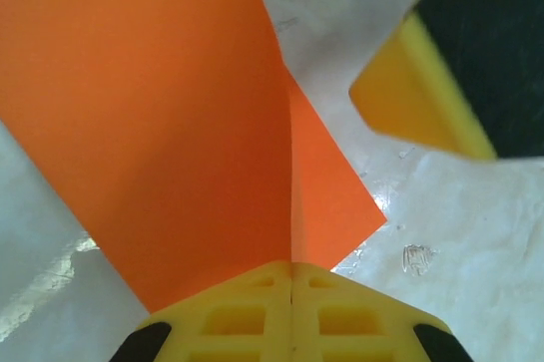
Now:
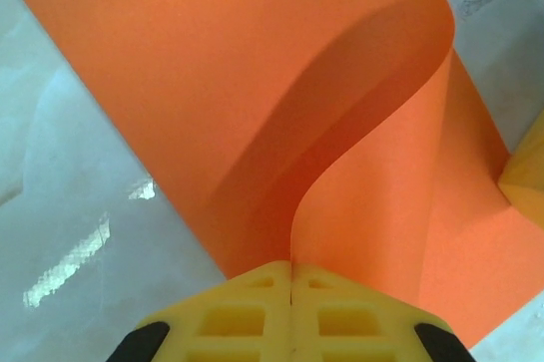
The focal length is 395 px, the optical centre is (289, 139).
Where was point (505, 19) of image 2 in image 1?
[310, 36]
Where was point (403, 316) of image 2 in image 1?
on the gripper
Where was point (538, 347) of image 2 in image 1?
hidden
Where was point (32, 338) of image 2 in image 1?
out of view
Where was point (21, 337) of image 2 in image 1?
out of view
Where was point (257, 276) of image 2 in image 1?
on the gripper
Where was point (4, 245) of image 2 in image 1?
out of view
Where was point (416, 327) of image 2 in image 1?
on the gripper
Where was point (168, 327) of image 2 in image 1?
on the gripper
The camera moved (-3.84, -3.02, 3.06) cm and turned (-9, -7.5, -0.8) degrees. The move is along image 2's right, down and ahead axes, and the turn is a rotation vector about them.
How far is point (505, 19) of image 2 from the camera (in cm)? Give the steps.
Same point in image 1: (310, 36)
Lens distortion: small
Corrected for the turn = (310, 36) rotated by (9, 7.5, 0.8) degrees = (367, -35)
Shift in x = 367 - 505 = -138 px
Pixels from centre = 367 - 289 = 78 px
Depth = (focal length * move right - pixels from centre * move ahead) / shift = (395 * (-3.84) - 78 * 3.06) / (-138) = (-1516.8 - 238.68) / (-138) = -1755.48 / (-138) = 12.7 cm
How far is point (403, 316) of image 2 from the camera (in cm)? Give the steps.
Same point in image 1: it moves with the camera, so can't triangulate
Estimated depth ≈ 6.5 cm
